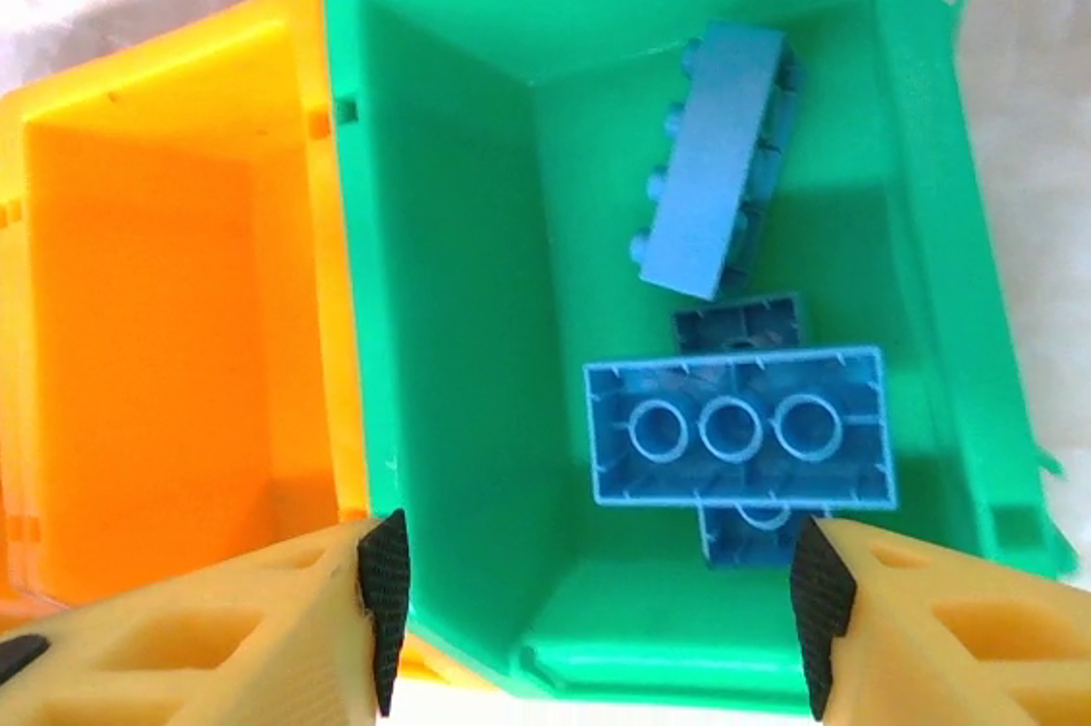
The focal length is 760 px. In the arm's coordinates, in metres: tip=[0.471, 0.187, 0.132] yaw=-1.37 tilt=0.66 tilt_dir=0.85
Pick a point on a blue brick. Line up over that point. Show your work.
Blue brick: pixel (768, 322)
Where the gripper would land: (742, 459)
Gap right in the picture ≈ 0.000 m
Gap up in the picture ≈ 0.028 m
Picture right, in the arm's axes = (cos(yaw), sin(yaw)) = (cos(-1.37), sin(-1.37)) = (0.199, -0.980)
Picture up, in the arm's axes = (-sin(yaw), cos(yaw)) = (0.980, 0.199)
Move = gap right · picture right + gap up · picture up = 0.000 · (0.199, -0.980) + 0.028 · (0.980, 0.199) = (0.027, 0.006) m
New position = tip + move = (0.471, 0.187) + (0.027, 0.006) = (0.498, 0.193) m
Distance to move = √(0.027² + 0.006²) = 0.028 m
Lined up already (within 0.02 m)? 0.028 ≥ 0.02, so no
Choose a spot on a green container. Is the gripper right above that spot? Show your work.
Green container: pixel (509, 33)
Where the gripper would land: (742, 459)
Gap right in the picture ≈ -0.060 m
Gap up in the picture ≈ 0.103 m
Picture right, in the arm's axes = (cos(yaw), sin(yaw)) = (cos(-1.37), sin(-1.37)) = (0.199, -0.980)
Picture up, in the arm's axes = (-sin(yaw), cos(yaw)) = (0.980, 0.199)
Move = gap right · picture right + gap up · picture up = -0.060 · (0.199, -0.980) + 0.103 · (0.980, 0.199) = (0.089, 0.079) m
New position = tip + move = (0.471, 0.187) + (0.089, 0.079) = (0.560, 0.266) m
Distance to move = √(0.089² + 0.079²) = 0.119 m
Lined up (within 0.02 m)? 0.119 ≥ 0.02, so no
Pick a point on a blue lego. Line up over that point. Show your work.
Blue lego: pixel (716, 187)
Where the gripper would land: (742, 459)
Gap right in the picture ≈ -0.008 m
Gap up in the picture ≈ 0.060 m
Picture right, in the arm's axes = (cos(yaw), sin(yaw)) = (cos(-1.37), sin(-1.37)) = (0.199, -0.980)
Picture up, in the arm's axes = (-sin(yaw), cos(yaw)) = (0.980, 0.199)
Move = gap right · picture right + gap up · picture up = -0.008 · (0.199, -0.980) + 0.060 · (0.980, 0.199) = (0.057, 0.020) m
New position = tip + move = (0.471, 0.187) + (0.057, 0.020) = (0.528, 0.207) m
Distance to move = √(0.057² + 0.020²) = 0.060 m
Lined up already (within 0.02 m)? 0.060 ≥ 0.02, so no
